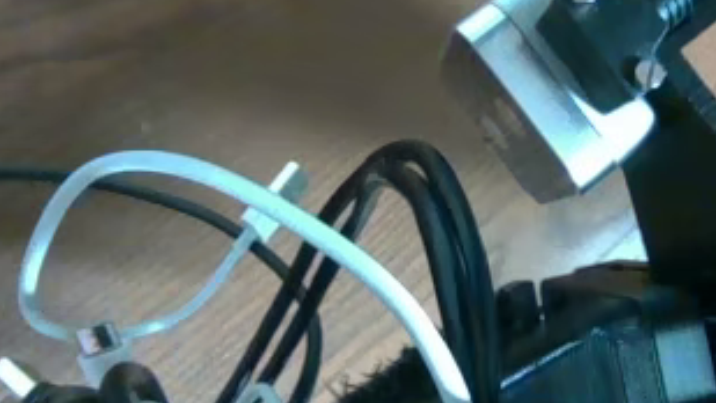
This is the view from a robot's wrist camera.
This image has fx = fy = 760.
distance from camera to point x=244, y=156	34.2 cm
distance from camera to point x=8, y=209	28.5 cm
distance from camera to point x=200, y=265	32.0 cm
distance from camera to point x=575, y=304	12.3 cm
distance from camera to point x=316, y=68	37.5 cm
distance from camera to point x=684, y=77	13.5 cm
